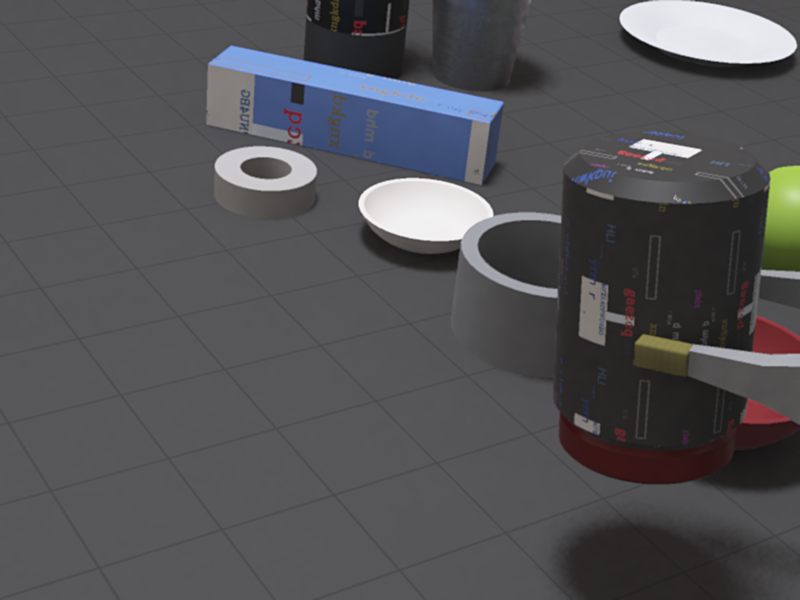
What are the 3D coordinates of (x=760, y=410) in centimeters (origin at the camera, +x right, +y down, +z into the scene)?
(18.3, 5.6, 71.9)

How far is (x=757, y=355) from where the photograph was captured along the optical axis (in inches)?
19.64

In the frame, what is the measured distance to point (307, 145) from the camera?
94.9 centimetres

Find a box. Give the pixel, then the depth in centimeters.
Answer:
(354, 114), 92.8 centimeters

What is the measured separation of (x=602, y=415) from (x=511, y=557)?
99 millimetres

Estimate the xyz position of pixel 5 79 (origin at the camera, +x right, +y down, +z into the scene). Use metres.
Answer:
(-0.279, -0.156, 1.001)

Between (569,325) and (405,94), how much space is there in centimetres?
41.4

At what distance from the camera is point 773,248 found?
2.705 feet

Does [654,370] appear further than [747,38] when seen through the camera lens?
No

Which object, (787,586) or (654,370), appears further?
(787,586)

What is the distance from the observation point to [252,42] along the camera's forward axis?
1.11 meters

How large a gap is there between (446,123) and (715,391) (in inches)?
16.31

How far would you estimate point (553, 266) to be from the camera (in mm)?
796

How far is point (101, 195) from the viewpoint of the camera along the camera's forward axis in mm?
863

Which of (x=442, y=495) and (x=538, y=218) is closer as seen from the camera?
(x=442, y=495)

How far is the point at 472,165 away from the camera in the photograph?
3.018 ft

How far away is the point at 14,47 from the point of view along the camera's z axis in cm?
105.4

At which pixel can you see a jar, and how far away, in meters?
[659,276], 0.513 meters

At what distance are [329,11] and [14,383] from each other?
0.45m
